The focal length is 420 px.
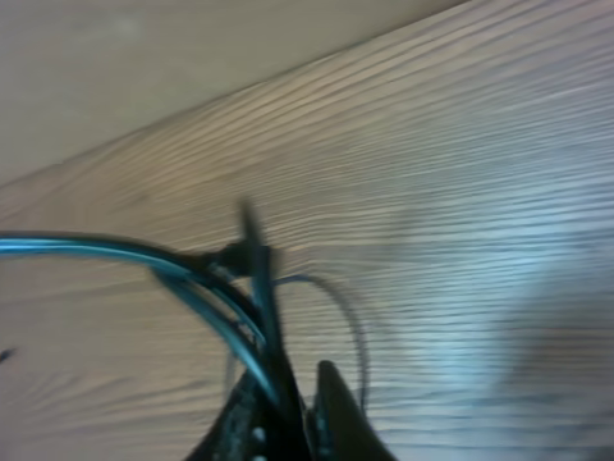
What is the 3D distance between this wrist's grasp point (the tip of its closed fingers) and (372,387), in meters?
0.208

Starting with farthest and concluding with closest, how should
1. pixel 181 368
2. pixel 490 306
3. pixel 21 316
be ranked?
pixel 21 316 > pixel 181 368 > pixel 490 306

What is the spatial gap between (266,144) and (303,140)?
37 millimetres

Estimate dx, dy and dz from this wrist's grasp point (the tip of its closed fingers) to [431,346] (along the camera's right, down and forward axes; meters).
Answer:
(0.081, 0.040, 0.173)

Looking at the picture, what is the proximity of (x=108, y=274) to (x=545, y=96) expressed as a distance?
0.428 m

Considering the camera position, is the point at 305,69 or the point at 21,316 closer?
the point at 305,69

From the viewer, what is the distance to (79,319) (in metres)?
0.462

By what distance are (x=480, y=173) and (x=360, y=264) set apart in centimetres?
10.1

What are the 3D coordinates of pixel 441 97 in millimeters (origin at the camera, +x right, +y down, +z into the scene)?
(92, -91, 283)

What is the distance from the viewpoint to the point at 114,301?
0.434 metres

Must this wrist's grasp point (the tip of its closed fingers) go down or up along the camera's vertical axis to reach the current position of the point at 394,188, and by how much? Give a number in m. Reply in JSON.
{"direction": "up", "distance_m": 0.064}

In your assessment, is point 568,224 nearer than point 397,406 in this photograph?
Yes

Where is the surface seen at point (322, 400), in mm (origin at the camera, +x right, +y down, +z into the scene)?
(3, 29, 72)

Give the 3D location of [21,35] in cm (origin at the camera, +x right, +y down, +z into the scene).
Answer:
(-20.6, -14.1, 29.5)

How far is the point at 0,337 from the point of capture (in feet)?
1.792

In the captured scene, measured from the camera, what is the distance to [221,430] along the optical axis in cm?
6.2

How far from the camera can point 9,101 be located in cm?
38.0

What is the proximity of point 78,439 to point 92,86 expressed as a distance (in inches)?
14.25

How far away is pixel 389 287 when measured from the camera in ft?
0.940

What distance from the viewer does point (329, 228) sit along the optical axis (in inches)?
12.43

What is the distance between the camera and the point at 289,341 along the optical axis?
32.2 centimetres

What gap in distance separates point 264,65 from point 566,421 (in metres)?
0.324

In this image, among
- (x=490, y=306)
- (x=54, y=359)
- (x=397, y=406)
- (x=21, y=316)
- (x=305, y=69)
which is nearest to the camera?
(x=490, y=306)

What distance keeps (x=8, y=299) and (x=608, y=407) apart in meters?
0.649

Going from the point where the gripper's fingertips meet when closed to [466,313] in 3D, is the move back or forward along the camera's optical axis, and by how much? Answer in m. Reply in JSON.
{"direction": "forward", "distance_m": 0.164}

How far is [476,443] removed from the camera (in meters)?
0.248
